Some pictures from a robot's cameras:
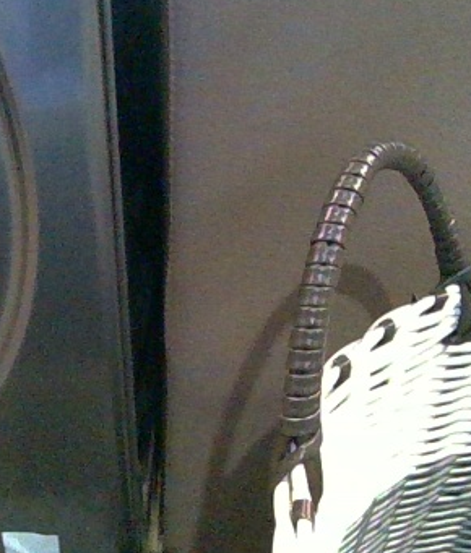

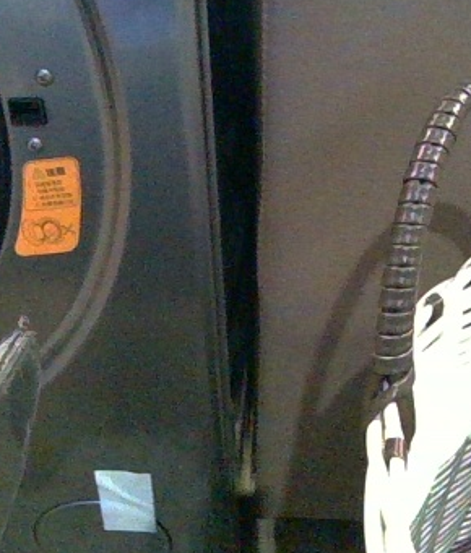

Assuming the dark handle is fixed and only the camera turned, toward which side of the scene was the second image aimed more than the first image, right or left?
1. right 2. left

2.

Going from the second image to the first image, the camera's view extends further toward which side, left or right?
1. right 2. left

1.

